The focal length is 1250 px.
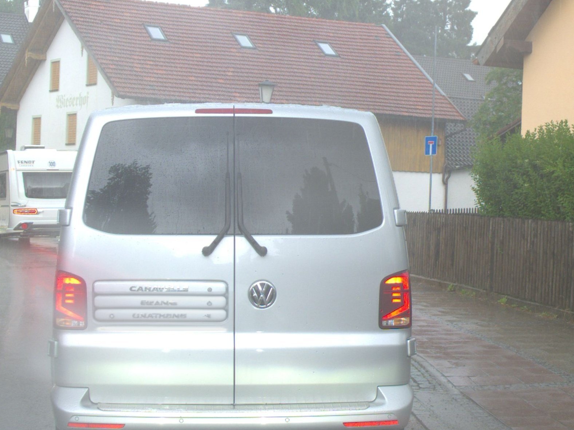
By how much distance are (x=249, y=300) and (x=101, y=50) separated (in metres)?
41.8

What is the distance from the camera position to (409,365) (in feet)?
19.4

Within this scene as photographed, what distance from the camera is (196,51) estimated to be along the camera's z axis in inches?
1925

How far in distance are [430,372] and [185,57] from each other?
141 feet

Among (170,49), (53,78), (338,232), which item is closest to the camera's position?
(338,232)

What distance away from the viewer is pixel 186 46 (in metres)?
49.2

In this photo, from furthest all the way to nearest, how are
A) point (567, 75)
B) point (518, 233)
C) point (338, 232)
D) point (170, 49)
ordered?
point (170, 49) > point (567, 75) > point (518, 233) > point (338, 232)

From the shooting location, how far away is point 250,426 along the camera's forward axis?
5802 mm

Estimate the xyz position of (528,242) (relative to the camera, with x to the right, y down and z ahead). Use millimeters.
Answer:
(3015, 335, 15614)

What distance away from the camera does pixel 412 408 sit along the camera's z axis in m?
5.88

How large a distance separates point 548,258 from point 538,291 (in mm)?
500

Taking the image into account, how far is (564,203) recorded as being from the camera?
588 inches

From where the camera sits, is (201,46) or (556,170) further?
(201,46)

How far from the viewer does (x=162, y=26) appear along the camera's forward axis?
49.9 m

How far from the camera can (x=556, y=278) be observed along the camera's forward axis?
14.6 metres

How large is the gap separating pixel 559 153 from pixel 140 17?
37.2 metres

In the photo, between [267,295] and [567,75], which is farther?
[567,75]

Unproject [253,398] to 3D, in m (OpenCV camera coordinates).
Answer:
(-0.16, 0.86, 5.89)

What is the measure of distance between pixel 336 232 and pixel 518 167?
10.5 metres

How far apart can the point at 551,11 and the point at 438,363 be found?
54.9 ft

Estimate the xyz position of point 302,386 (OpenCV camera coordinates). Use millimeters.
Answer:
(76, 808, 5920)

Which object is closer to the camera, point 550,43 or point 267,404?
point 267,404

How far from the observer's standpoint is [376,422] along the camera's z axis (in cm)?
589
